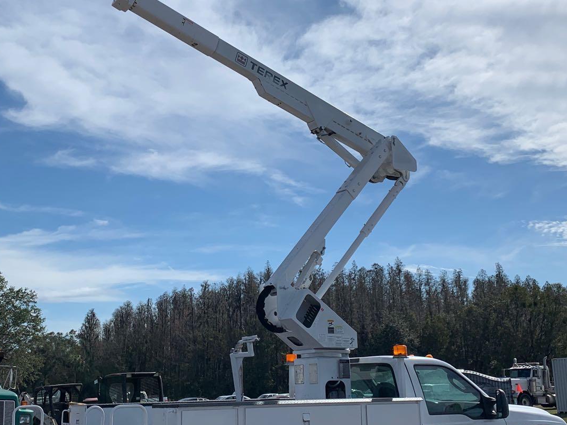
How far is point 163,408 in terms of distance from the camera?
6392mm

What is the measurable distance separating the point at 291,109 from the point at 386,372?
178 inches

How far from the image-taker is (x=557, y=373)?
33.8 meters

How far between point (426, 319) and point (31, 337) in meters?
34.4

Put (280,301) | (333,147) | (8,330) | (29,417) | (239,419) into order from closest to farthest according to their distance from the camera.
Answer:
(239,419) < (280,301) < (333,147) < (29,417) < (8,330)

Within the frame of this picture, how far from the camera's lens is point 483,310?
66.8 meters

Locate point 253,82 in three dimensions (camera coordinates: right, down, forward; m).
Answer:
(-0.45, -1.92, 11.04)

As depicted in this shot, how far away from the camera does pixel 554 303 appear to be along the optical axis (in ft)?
204

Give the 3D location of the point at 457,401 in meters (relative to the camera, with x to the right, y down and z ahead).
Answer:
(1.95, 2.11, 8.47)

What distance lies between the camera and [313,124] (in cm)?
1145

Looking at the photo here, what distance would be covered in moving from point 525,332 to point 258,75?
5646 cm

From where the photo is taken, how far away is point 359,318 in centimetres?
7980

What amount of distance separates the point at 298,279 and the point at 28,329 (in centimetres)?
4564

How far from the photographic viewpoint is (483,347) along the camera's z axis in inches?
2539

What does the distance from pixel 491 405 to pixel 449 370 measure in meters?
0.59

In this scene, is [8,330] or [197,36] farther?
[8,330]

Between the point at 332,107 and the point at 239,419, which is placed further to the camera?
the point at 332,107

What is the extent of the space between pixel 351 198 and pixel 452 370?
10.4ft

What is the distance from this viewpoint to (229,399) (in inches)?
292

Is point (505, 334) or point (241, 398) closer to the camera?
point (241, 398)

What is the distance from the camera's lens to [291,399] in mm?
8434

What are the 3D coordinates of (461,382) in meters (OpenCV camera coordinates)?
(2.03, 1.95, 8.66)

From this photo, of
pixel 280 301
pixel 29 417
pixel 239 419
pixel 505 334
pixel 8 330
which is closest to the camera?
pixel 239 419
